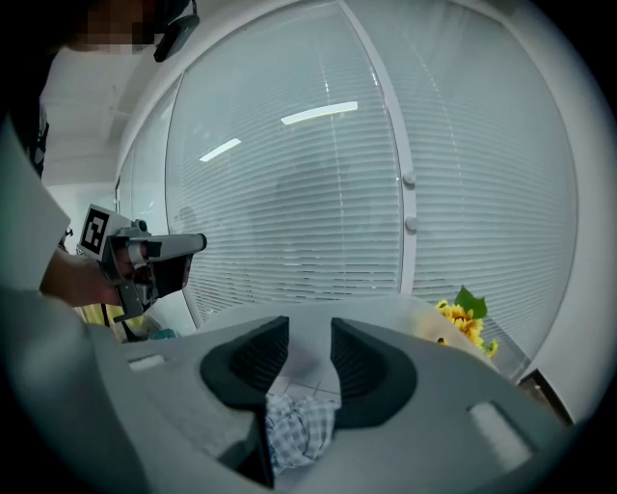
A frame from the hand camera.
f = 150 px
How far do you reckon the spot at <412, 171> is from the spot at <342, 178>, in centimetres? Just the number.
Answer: 17.5
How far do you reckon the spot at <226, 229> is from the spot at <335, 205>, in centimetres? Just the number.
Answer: 41.6
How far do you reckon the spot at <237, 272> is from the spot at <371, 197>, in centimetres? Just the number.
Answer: 53.4
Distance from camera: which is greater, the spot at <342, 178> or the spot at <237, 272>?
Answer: spot at <237, 272>
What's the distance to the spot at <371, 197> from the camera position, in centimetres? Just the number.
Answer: 34.7
